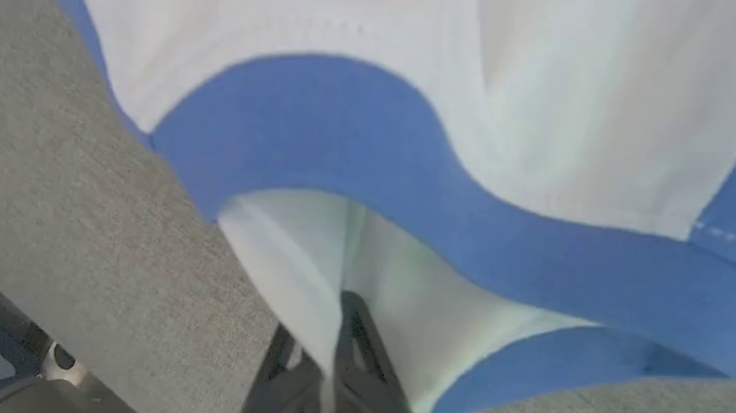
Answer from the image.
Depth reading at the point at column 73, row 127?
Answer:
~14.3 centimetres
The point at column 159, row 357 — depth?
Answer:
~15.4 centimetres
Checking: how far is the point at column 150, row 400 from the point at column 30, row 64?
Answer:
~11.3 centimetres
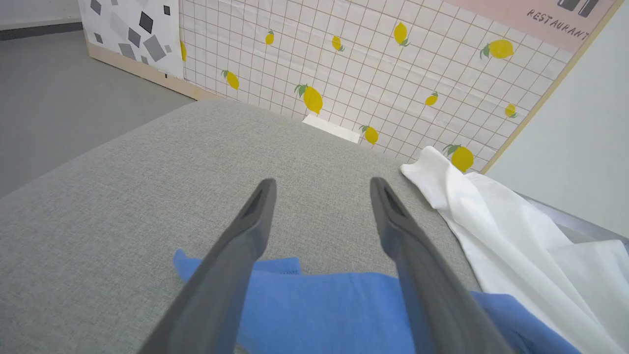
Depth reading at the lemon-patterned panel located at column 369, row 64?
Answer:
~80.0 centimetres
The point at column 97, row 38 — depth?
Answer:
~107.1 centimetres
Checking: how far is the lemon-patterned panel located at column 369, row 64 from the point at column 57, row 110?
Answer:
~112.4 centimetres
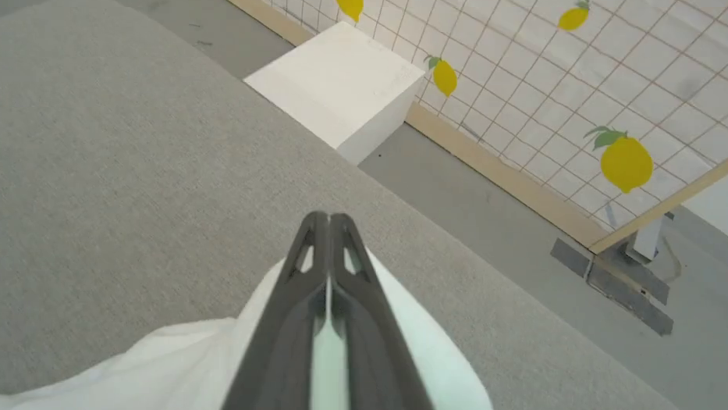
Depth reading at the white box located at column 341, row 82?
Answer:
~72.0 centimetres
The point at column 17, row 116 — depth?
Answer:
~28.5 centimetres
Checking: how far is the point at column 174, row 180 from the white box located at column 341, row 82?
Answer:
~49.4 centimetres
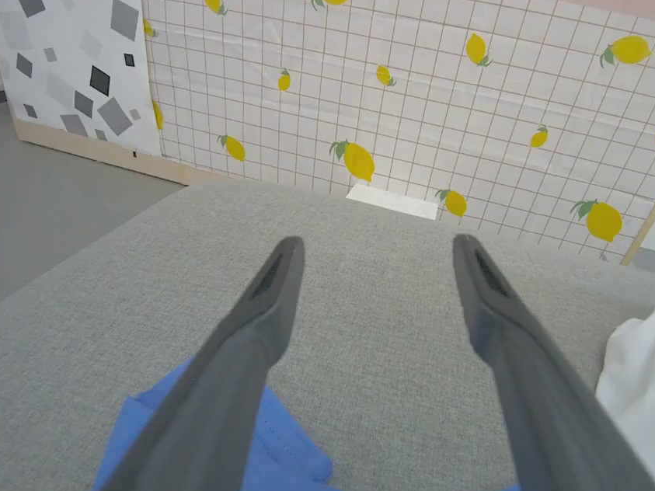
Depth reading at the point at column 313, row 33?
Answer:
~81.5 centimetres
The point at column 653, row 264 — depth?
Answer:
~99.3 centimetres
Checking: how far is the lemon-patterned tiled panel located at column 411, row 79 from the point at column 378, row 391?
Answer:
~74.0 centimetres
